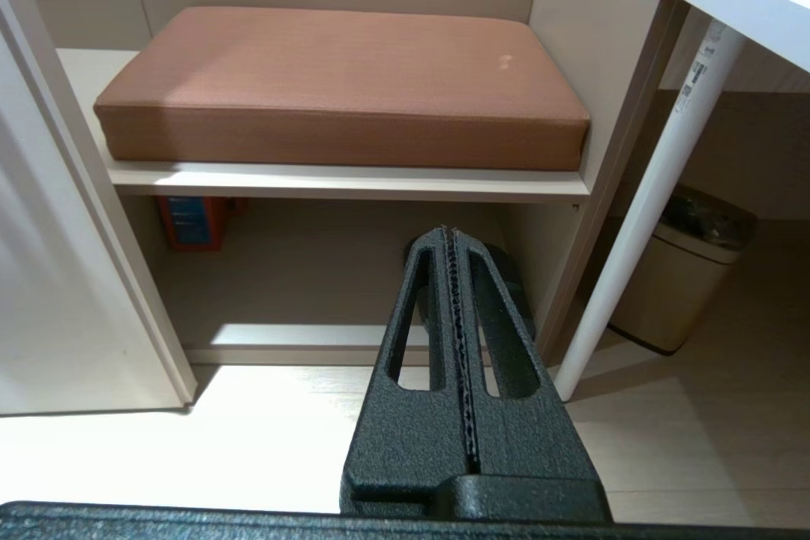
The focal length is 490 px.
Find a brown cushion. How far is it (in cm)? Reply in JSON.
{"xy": [259, 85], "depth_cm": 70.1}
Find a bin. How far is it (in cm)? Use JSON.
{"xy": [703, 233], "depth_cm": 85.4}
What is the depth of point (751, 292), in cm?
117.9
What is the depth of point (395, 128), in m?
0.686
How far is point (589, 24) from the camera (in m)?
0.705
